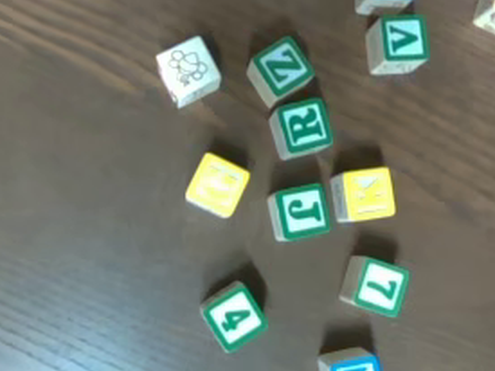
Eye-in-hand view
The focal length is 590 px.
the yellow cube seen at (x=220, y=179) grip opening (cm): 3
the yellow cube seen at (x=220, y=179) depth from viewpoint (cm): 35
